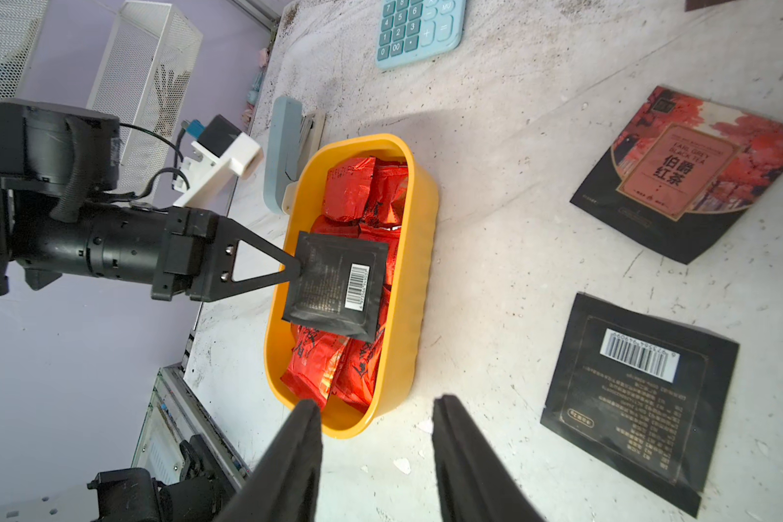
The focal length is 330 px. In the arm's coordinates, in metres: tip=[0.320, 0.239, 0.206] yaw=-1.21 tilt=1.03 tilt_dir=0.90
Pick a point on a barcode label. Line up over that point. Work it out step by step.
Barcode label: at (641, 354)
Where the gripper would land: (551, 386)
Gap right in the picture ≈ 0.054 m
Gap up in the picture ≈ 0.018 m
Picture right, in the arm's axes = (cos(yaw), sin(yaw)) = (cos(-1.21), sin(-1.21)) = (0.353, -0.936)
Picture up, in the arm's axes = (-sin(yaw), cos(yaw)) = (0.936, 0.353)
Move = gap right × picture right + gap up × picture up = 0.054 × (0.353, -0.936) + 0.018 × (0.936, 0.353) = (0.036, -0.044) m
Target = tip + move = (0.320, 0.239) + (0.036, -0.044) = (0.356, 0.195) m
Length of the move = √(0.036² + (-0.044)²) = 0.057 m
Lined up before moving (within 0.02 m)? 0.057 ≥ 0.02, so no
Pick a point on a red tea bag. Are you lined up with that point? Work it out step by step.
Red tea bag: at (319, 349)
Where the gripper would land: (551, 386)
Gap right in the picture ≈ -0.177 m
Gap up in the picture ≈ 0.023 m
Picture right, in the arm's axes = (cos(yaw), sin(yaw)) = (cos(-1.21), sin(-1.21)) = (0.353, -0.936)
Picture up, in the arm's axes = (-sin(yaw), cos(yaw)) = (0.936, 0.353)
Move = gap right × picture right + gap up × picture up = -0.177 × (0.353, -0.936) + 0.023 × (0.936, 0.353) = (-0.041, 0.174) m
Target = tip + move = (0.320, 0.239) + (-0.041, 0.174) = (0.279, 0.413) m
Length of the move = √((-0.041)² + 0.174²) = 0.179 m
Lined up (within 0.02 m)? 0.179 ≥ 0.02, so no
